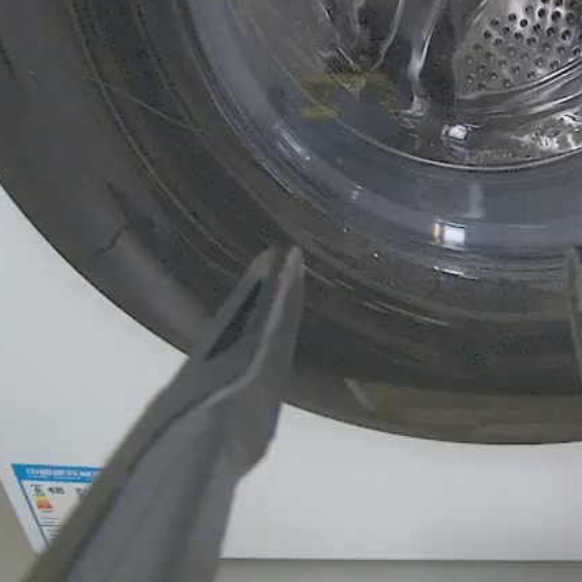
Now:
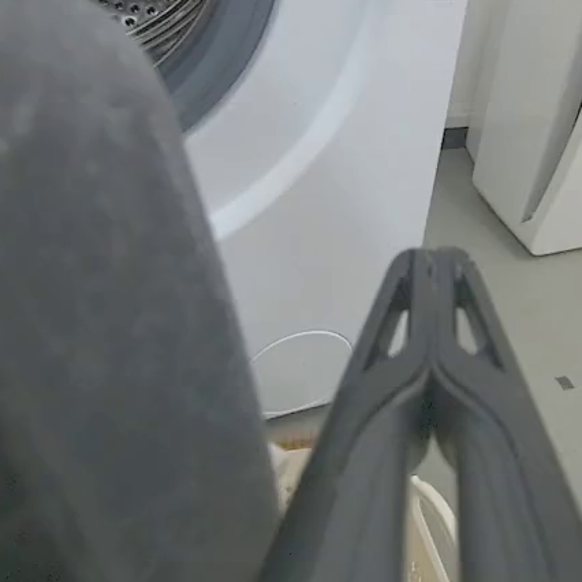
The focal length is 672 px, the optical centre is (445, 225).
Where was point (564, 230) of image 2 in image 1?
out of view
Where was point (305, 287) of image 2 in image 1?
out of view
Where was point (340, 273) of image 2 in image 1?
out of view
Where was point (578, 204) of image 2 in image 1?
out of view
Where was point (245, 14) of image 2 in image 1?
out of view
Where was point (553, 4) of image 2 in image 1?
out of view
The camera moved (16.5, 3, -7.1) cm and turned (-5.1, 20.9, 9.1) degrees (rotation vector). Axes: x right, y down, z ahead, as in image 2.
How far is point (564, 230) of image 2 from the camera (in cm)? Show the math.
Match in image 1: out of view, so can't triangulate
Depth by eye ≈ 96.9 cm
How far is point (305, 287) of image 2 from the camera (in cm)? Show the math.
Match in image 1: out of view, so can't triangulate
Depth by eye ≈ 58.3 cm
